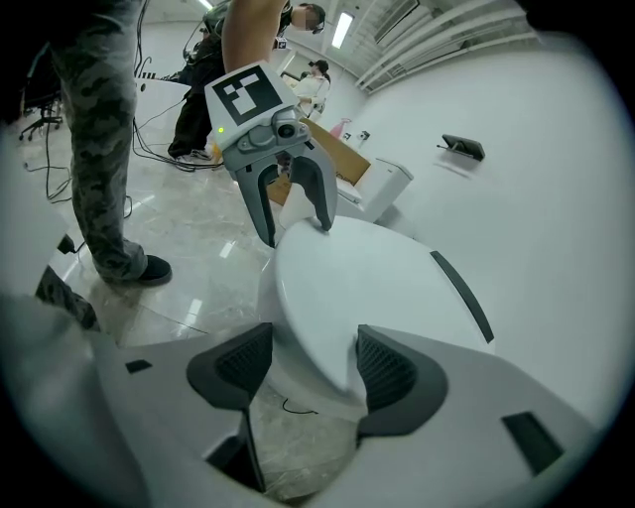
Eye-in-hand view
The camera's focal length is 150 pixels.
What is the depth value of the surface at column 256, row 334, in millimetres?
74 mm
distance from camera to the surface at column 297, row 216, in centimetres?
92.8 cm
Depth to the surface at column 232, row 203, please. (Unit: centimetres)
88.9 cm
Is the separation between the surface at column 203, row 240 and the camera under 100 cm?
Yes
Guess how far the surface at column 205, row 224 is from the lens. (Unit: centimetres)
65.7 cm
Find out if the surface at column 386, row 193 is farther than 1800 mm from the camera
No
